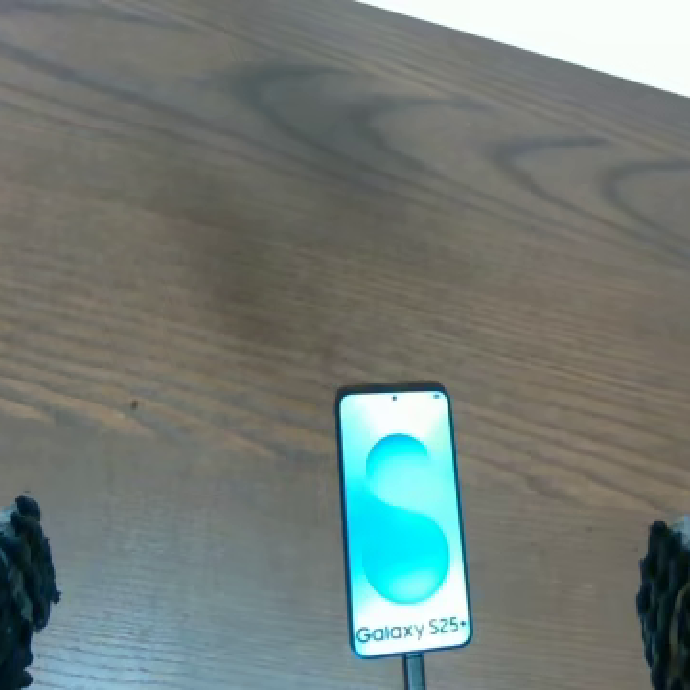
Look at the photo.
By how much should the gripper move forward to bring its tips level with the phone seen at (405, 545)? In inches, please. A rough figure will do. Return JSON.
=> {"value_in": 9}
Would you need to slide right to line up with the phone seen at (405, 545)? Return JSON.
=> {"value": true}
